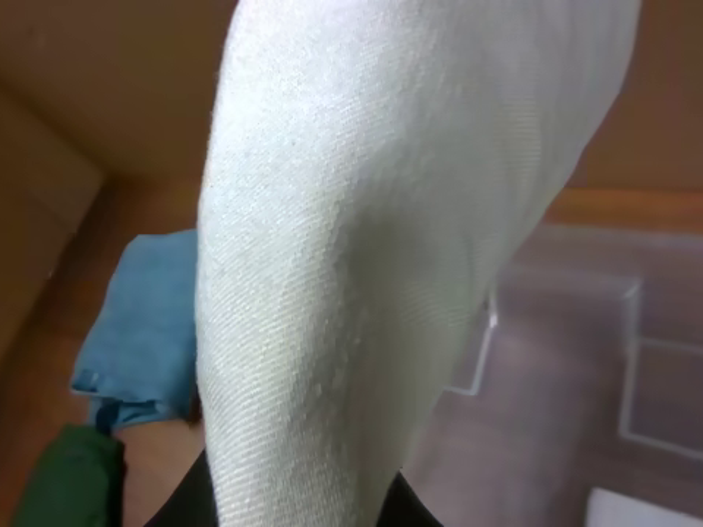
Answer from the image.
**Roughly how far is the container @ (658, 382) from the surface at (279, 104) in the actual scene?
a: 19.7 centimeters
b: 27.8 centimeters
c: 39.2 centimeters**
c

**From this vantage point, how far off is the cream cloth @ (380, 249)?
a: 6.6 centimeters
b: 11.7 centimeters**
a

**what is distance of the surface at (71, 284) to the camera
a: 130.7 centimeters
b: 67.1 centimeters**
b

**Tell me how much more distant the surface at (668, 406) is than the surface at (368, 356).
a: 29.0 centimeters
b: 16.2 centimeters**
a

**Given the container @ (658, 382) and the surface at (382, 90), return the one farther from the camera.
a: the container @ (658, 382)
b: the surface at (382, 90)**
a

